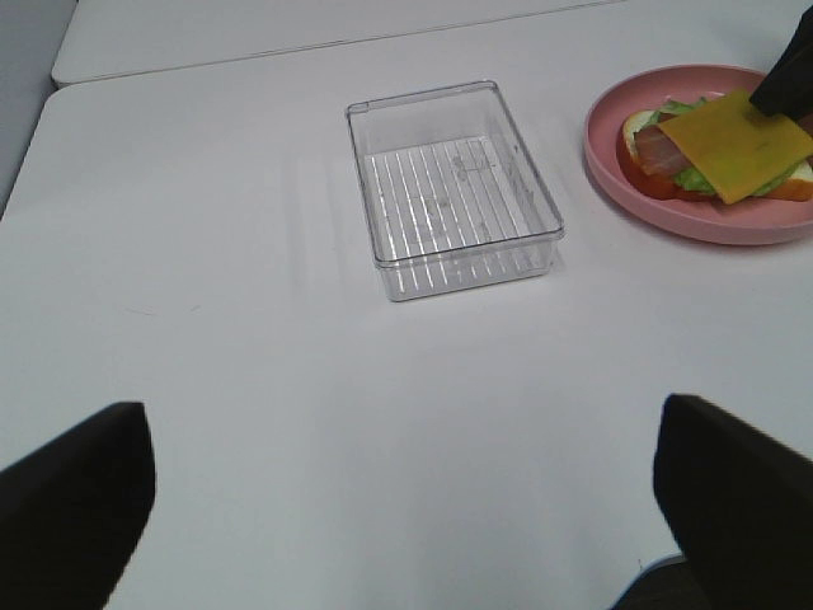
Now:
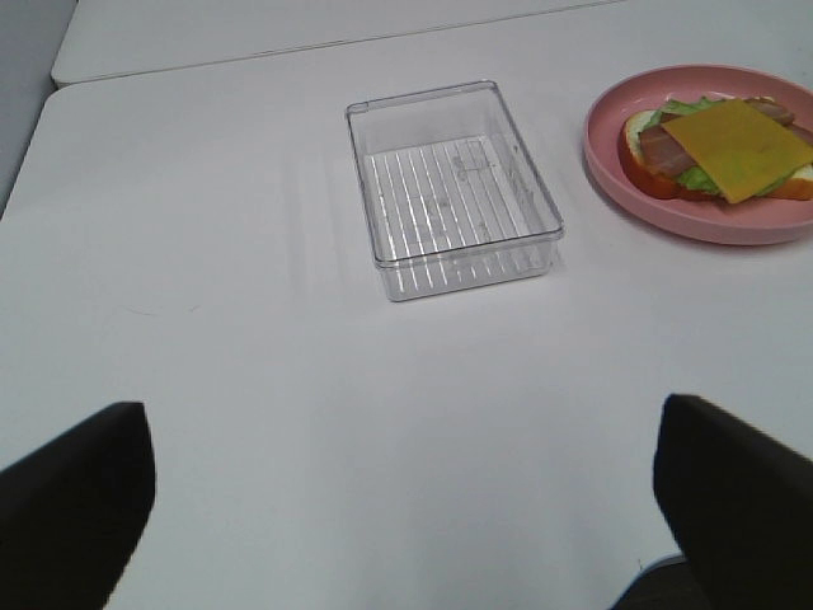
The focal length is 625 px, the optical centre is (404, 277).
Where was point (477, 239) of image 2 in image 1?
[477, 239]
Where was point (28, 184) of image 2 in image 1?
[28, 185]
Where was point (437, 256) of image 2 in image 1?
[437, 256]
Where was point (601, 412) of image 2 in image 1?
[601, 412]
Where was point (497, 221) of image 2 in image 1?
[497, 221]
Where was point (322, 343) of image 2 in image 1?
[322, 343]
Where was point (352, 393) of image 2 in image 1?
[353, 393]
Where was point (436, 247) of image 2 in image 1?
[436, 247]
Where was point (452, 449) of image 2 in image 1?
[453, 449]
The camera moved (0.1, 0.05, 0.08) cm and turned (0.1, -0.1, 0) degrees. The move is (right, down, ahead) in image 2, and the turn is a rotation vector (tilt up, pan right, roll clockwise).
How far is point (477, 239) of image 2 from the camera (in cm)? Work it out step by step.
Match in image 1: (477, 239)
Lens distortion: small
Corrected for the turn = (477, 239) rotated by (-0.1, 0.1, 0) degrees = (478, 240)
Parallax in x = 478 - 477 = 1 px, too small to triangulate
Depth ~ 49.4 cm
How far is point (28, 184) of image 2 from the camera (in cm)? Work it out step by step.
Match in image 1: (28, 185)
Lens distortion: small
Corrected for the turn = (28, 185) rotated by (-0.1, 0.1, 0) degrees = (30, 186)
Parallax in x = 30 - 28 = 2 px, too small to triangulate
Depth ~ 57.8 cm
